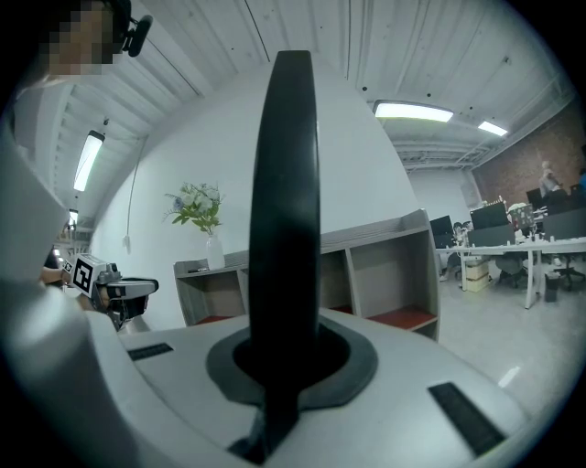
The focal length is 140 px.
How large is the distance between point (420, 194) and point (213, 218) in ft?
15.705

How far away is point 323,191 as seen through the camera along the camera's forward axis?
0.496 metres

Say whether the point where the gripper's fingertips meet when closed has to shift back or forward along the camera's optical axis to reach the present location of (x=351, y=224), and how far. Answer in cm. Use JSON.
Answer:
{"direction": "forward", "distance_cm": 35.9}

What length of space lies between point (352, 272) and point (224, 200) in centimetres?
57.7

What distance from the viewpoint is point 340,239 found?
459mm

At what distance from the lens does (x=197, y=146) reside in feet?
2.213

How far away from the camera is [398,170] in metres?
0.452

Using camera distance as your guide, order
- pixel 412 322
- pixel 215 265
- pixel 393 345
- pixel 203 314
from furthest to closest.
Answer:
pixel 203 314 > pixel 215 265 > pixel 412 322 > pixel 393 345

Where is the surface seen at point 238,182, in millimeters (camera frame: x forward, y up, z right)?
(571, 235, -250)

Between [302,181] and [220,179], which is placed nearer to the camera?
[302,181]

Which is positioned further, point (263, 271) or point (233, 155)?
point (233, 155)

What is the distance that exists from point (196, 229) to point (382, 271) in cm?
81.9

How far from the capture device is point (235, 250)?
0.533 m

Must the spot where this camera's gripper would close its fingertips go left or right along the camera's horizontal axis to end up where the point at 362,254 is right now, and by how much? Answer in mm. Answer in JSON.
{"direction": "right", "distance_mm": 239}

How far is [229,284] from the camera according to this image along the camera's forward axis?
0.532m

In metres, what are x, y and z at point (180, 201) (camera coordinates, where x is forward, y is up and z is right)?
(0.336, 0.099, -0.336)

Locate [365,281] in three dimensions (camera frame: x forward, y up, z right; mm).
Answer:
(435, -160, 246)

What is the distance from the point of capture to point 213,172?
61.0 centimetres

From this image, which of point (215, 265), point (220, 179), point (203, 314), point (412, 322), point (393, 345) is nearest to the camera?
point (393, 345)

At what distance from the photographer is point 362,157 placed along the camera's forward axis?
1.588ft

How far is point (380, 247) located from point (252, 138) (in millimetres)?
748

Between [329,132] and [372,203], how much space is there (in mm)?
367

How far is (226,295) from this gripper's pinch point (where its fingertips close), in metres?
0.549

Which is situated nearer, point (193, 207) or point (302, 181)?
point (302, 181)

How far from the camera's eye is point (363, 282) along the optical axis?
0.436 meters

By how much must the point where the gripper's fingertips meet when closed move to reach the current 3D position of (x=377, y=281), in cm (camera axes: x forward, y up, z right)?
(32.0, -10.8, 29.6)

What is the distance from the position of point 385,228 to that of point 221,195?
0.693 metres
